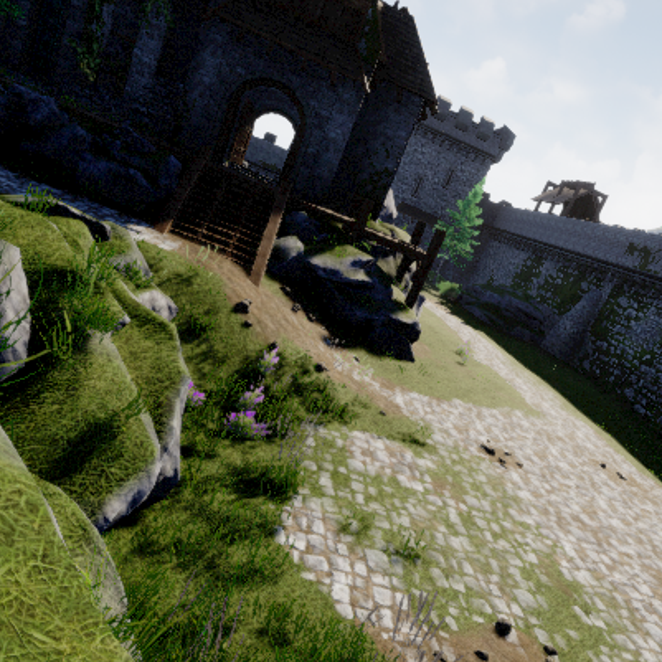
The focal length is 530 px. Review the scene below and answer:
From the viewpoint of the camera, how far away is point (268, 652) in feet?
19.3

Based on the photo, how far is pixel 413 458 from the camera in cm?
1226

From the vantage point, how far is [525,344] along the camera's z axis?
127ft

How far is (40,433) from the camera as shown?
19.5 ft

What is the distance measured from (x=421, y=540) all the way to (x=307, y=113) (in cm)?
1679

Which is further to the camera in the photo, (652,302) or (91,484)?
(652,302)

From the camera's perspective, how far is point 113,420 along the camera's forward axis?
6535 mm

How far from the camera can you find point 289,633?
20.5ft

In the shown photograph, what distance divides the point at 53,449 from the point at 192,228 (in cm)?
1121

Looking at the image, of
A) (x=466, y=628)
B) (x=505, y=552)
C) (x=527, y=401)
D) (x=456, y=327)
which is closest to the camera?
(x=466, y=628)

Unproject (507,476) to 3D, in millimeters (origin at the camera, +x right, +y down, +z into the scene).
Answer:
(4579, 3766, 13483)

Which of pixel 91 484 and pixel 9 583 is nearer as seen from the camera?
pixel 9 583

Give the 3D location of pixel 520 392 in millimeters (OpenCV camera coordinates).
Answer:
(8371, 2700, 23044)

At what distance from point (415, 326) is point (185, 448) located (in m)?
12.8

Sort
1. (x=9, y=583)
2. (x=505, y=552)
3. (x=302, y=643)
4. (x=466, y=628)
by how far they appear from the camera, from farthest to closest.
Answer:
(x=505, y=552) → (x=466, y=628) → (x=302, y=643) → (x=9, y=583)

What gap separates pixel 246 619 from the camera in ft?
20.5

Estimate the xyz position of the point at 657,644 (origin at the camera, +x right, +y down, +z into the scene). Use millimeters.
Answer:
(5711, 5479, 8949)

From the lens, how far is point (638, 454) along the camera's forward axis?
21.1 metres

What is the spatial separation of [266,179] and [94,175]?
17.3 meters

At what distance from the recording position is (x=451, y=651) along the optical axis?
6995mm

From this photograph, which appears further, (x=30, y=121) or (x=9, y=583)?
(x=30, y=121)

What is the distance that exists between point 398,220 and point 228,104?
127 feet

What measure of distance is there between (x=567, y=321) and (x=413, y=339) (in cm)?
2333
